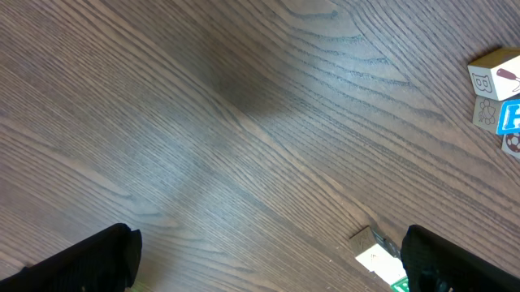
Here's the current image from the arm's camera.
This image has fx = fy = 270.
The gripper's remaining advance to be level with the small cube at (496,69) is 14.2 cm.
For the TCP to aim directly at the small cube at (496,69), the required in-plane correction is 18.6 cm right and 3.6 cm up.
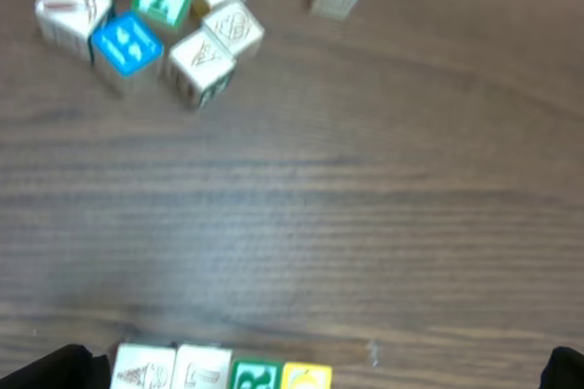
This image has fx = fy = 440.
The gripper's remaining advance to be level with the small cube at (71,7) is 20.2 cm.
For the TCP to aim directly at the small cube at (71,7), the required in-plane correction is 13.4 cm left and 7.1 cm up.
